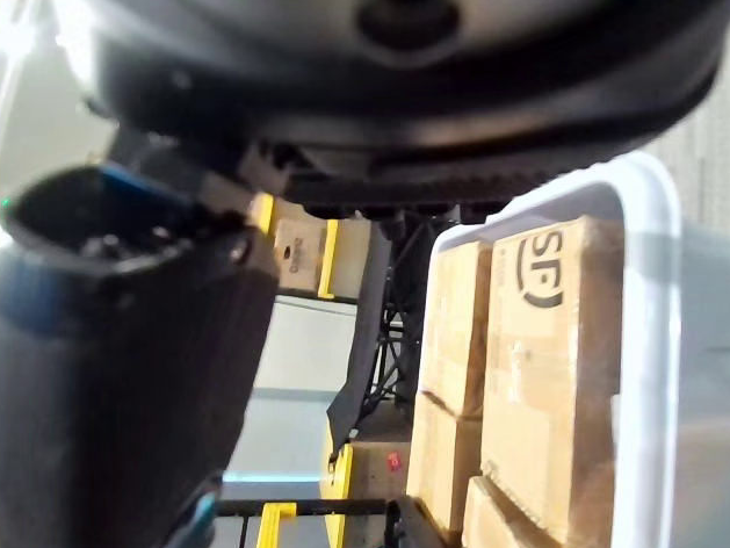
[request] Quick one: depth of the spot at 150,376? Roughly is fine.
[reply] 50 mm
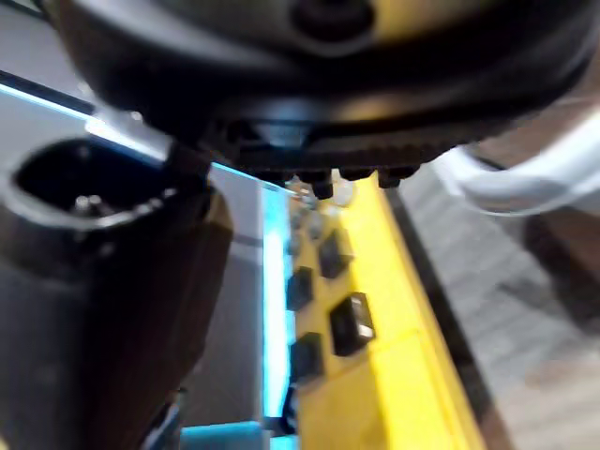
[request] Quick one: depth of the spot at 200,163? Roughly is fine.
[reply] 61 mm
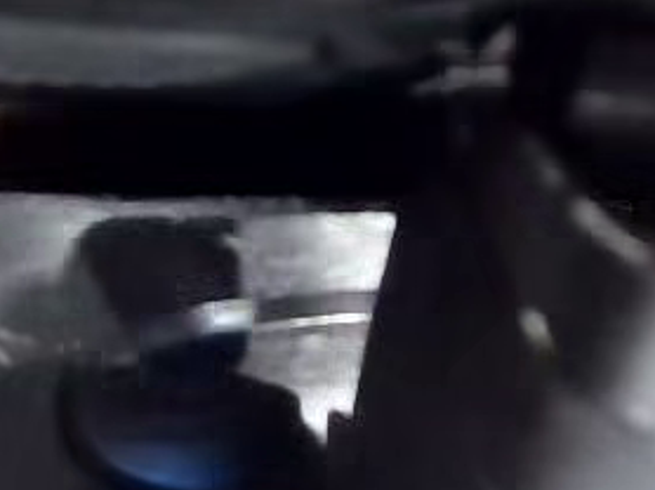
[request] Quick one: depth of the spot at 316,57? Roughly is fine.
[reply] 63 mm
